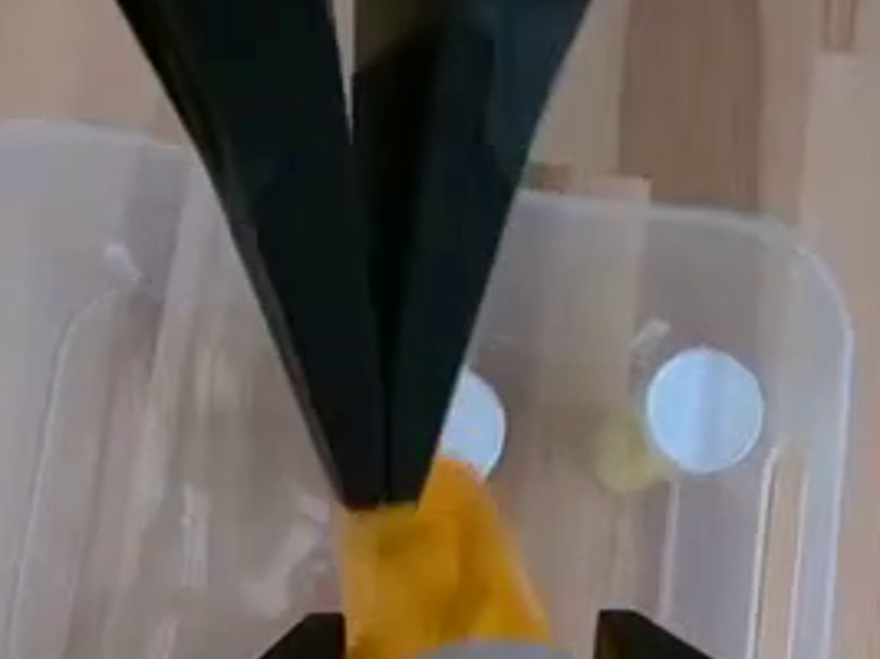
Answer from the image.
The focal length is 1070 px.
gripper aperture needed for the white cap seen at (703,406), in cm?
Answer: ~3 cm
